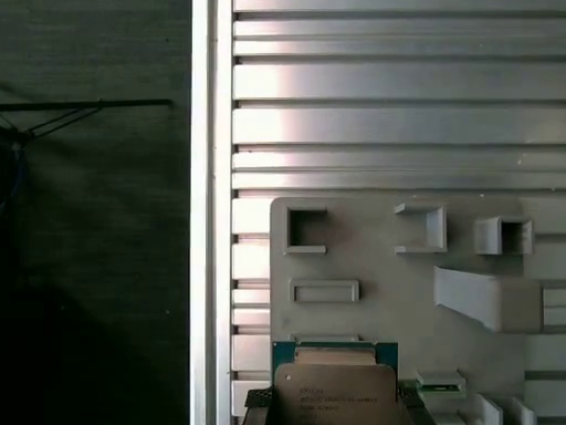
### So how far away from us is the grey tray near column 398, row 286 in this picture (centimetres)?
36.8

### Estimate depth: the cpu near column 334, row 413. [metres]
0.148

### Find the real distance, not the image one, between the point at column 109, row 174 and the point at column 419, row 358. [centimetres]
112.1

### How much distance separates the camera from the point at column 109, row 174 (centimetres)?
127.6

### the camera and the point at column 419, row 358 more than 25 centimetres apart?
Yep

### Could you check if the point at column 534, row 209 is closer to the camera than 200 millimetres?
Nope

